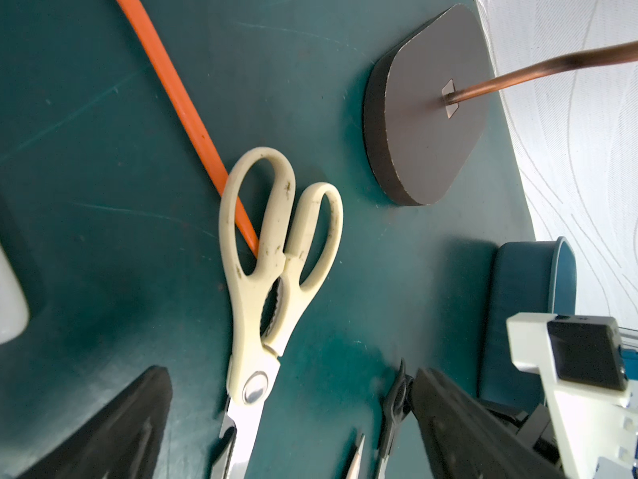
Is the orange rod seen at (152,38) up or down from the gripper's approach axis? up
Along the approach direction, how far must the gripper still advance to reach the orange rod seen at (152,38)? approximately 0.064 meters
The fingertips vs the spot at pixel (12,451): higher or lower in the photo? higher
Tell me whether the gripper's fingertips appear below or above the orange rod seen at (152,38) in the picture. below
